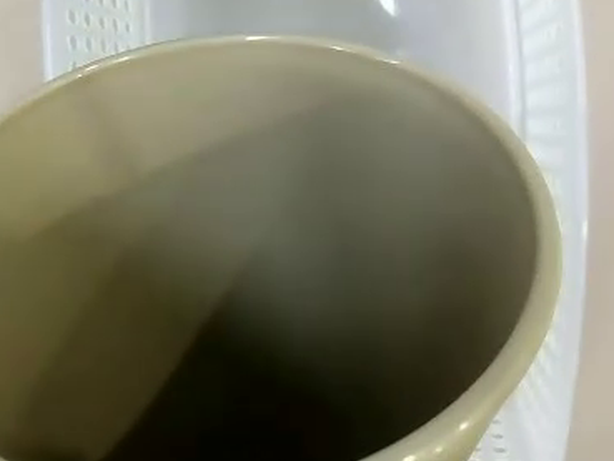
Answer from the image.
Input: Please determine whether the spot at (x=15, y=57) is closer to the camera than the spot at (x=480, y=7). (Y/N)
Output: N.
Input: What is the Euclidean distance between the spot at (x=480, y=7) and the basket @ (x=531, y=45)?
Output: 3.1 centimetres.
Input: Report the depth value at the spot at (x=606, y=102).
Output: 27.1 centimetres.
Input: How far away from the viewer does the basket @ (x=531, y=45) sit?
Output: 27.7 centimetres.
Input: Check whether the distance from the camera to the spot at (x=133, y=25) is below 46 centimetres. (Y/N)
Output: Y.
